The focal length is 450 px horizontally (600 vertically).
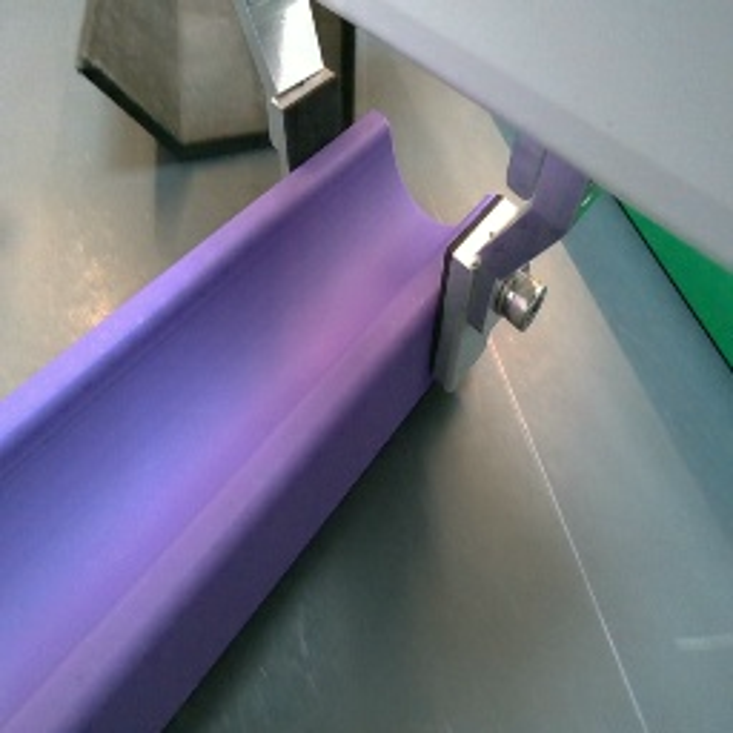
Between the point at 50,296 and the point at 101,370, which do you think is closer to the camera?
the point at 101,370

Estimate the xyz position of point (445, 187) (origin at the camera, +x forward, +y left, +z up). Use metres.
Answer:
(0.191, -0.037, 0.058)

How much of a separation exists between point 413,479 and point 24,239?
6.42 inches

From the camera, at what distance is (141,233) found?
17.4 cm

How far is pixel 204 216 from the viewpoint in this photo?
0.180m

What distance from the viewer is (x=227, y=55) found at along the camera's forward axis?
223 mm

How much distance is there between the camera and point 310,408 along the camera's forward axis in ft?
0.351

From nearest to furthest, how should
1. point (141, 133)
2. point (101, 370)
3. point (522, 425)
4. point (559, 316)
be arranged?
point (101, 370), point (522, 425), point (559, 316), point (141, 133)

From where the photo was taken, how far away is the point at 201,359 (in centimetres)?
13.0

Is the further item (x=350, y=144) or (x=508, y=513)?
(x=350, y=144)

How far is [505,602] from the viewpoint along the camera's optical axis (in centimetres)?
11.6

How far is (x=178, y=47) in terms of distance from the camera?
0.224 meters

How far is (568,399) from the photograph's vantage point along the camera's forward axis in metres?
0.145

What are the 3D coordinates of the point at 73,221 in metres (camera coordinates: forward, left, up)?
(0.176, 0.114, 0.043)

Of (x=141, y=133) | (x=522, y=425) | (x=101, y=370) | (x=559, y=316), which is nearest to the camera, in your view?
(x=101, y=370)

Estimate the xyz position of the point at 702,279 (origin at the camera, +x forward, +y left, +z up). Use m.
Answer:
(0.157, -0.122, 0.023)

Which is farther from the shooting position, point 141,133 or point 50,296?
point 141,133

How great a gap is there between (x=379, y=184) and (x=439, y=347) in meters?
0.058

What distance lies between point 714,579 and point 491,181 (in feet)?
0.437

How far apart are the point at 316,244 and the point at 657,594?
0.412ft

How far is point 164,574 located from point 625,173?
95 millimetres

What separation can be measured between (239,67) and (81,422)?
15.9cm

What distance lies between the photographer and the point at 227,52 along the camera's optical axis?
22.4cm
